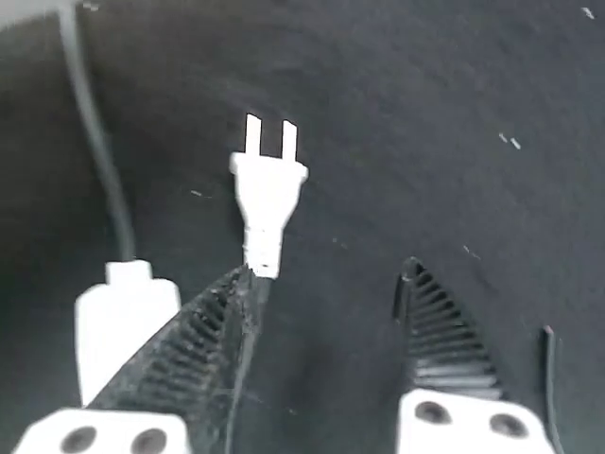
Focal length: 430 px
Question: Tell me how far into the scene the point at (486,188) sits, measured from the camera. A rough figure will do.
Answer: Its depth is about 17 centimetres.

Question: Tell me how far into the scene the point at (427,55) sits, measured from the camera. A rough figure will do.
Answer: Its depth is about 16 centimetres.

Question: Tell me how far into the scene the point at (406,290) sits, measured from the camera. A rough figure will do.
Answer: Its depth is about 12 centimetres.

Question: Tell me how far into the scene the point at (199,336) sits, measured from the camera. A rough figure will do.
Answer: Its depth is about 10 centimetres.

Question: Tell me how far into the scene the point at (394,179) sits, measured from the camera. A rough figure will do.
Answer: Its depth is about 16 centimetres.

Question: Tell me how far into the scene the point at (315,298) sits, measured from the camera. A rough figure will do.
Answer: Its depth is about 16 centimetres.

